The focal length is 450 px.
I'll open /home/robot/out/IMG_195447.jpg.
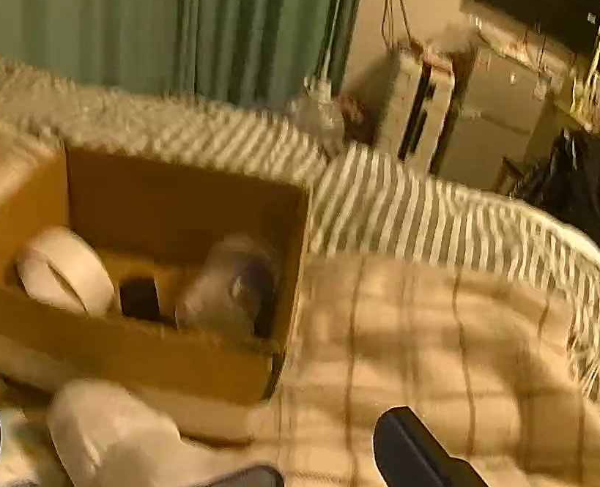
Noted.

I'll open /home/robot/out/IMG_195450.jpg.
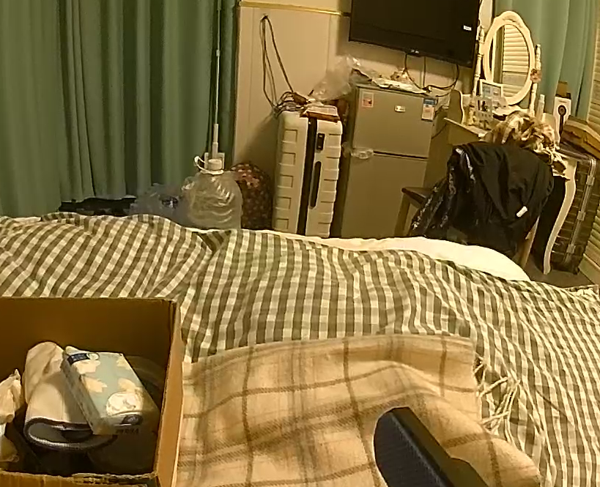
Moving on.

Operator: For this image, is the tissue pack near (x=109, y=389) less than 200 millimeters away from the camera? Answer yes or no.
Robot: No
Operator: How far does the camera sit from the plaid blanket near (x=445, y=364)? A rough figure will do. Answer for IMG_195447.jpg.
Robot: 330 millimeters
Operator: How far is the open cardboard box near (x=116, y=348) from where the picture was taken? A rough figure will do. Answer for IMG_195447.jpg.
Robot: 222 millimeters
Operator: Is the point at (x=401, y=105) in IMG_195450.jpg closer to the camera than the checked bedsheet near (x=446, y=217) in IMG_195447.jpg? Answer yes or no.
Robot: No
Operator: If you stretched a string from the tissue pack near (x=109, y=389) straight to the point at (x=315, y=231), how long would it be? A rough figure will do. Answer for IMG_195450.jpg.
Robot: 1928 millimeters
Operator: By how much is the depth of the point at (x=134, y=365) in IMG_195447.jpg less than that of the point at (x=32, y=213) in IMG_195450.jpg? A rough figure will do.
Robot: 1615 millimeters
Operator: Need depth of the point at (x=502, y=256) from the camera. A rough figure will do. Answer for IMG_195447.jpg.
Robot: 459 millimeters
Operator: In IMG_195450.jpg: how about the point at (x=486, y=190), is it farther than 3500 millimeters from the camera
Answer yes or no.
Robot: No
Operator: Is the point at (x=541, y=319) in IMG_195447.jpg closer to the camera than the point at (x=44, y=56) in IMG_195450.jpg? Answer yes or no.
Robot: Yes
